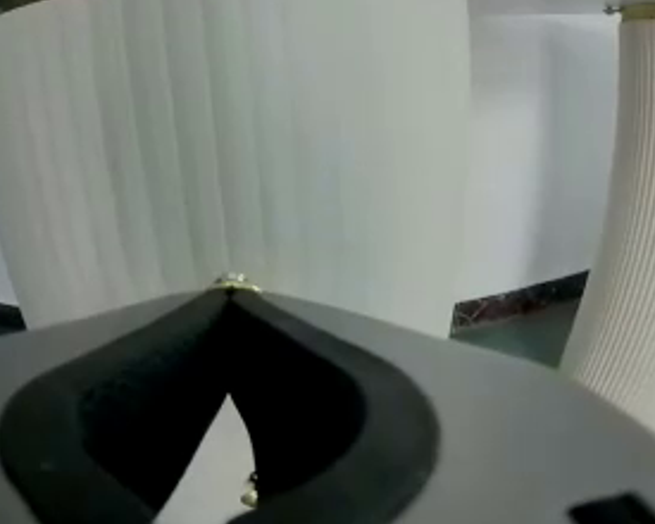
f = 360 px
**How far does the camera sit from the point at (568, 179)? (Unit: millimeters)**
I'd estimate 851 mm.

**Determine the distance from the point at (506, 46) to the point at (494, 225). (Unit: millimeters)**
Approximately 401 mm.

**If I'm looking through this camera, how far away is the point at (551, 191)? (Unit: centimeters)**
Somewhere near 85.5 cm.

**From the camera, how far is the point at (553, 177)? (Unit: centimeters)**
Depth: 83.7 cm.

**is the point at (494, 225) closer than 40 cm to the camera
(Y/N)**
N

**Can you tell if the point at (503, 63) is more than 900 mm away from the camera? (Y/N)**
N

